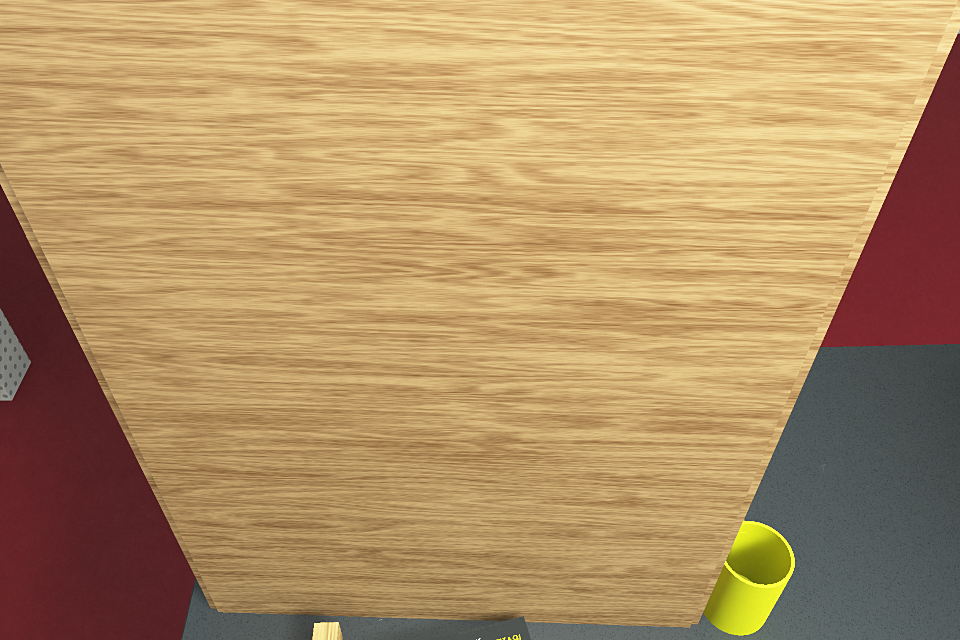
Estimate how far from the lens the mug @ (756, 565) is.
Approximately 80.7 cm.
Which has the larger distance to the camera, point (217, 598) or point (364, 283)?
Point (217, 598).
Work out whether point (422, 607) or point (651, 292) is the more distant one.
Point (422, 607).
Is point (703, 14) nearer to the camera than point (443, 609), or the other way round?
Point (703, 14).
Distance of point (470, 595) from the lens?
Approximately 76.2 cm.
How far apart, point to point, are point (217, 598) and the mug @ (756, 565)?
Approximately 54.2 cm.
